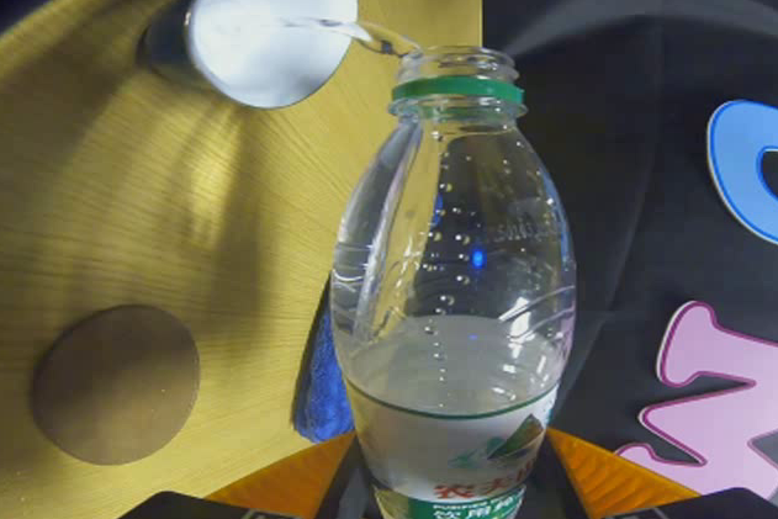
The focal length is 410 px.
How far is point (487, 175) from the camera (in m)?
0.085
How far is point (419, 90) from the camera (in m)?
0.083
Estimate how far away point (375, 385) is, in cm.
10.1
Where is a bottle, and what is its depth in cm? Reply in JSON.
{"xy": [450, 303], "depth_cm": 8.9}
